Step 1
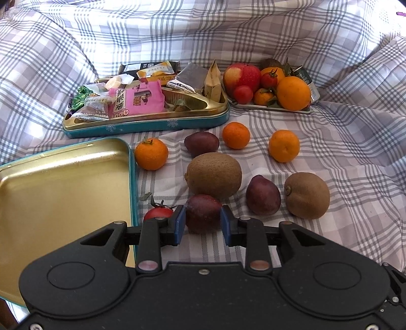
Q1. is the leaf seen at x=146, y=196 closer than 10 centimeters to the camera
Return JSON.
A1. {"answer": false}

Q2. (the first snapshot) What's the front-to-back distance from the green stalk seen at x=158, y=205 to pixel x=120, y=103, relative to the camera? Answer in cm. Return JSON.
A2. {"answer_cm": 9.7}

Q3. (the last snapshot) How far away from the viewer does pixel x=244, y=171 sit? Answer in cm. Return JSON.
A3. {"answer_cm": 23.5}

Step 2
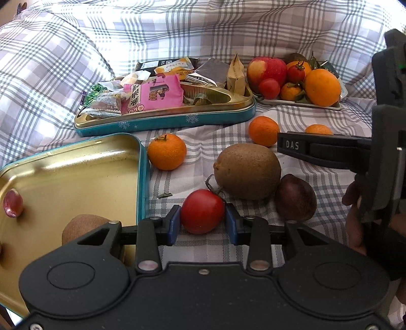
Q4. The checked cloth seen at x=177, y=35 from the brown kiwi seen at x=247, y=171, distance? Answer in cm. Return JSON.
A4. {"answer_cm": 36.6}

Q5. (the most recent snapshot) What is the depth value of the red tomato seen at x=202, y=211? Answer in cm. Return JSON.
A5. {"answer_cm": 13.1}

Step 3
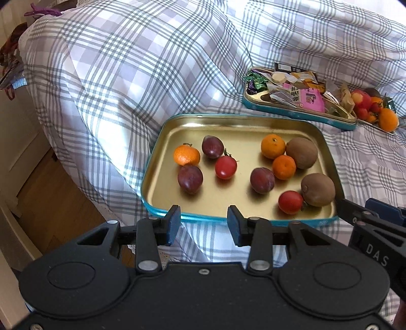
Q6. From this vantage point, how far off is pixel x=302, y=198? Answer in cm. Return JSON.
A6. {"answer_cm": 24.5}

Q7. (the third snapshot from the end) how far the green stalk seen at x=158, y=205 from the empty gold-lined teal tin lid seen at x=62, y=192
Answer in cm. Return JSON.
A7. {"answer_cm": 14.1}

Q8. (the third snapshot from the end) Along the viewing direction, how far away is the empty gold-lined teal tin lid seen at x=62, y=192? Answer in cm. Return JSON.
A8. {"answer_cm": 19.6}

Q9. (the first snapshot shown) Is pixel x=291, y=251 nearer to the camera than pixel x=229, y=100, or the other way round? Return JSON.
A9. {"answer": "pixel x=291, y=251"}

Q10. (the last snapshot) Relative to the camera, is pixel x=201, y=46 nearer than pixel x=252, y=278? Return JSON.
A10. {"answer": false}

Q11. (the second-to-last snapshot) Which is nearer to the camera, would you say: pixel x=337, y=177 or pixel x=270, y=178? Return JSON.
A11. {"answer": "pixel x=270, y=178"}

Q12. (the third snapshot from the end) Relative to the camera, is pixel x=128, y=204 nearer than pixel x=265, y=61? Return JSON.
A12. {"answer": true}

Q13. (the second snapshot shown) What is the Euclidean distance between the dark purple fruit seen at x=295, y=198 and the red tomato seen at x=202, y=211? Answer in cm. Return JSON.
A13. {"answer_cm": 7.5}

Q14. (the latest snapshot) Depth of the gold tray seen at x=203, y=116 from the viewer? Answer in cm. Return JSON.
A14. {"answer_cm": 36.3}

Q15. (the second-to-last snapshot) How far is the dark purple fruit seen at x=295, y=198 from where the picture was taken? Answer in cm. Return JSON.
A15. {"answer_cm": 13.9}

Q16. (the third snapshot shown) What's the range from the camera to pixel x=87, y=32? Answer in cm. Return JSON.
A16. {"answer_cm": 20.6}

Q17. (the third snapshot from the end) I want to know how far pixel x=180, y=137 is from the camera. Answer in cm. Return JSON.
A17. {"answer_cm": 27.2}

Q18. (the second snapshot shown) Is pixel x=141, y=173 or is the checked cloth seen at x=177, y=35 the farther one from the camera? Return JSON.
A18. {"answer": "checked cloth seen at x=177, y=35"}

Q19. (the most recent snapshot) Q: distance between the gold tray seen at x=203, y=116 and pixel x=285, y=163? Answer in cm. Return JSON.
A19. {"answer_cm": 18.1}

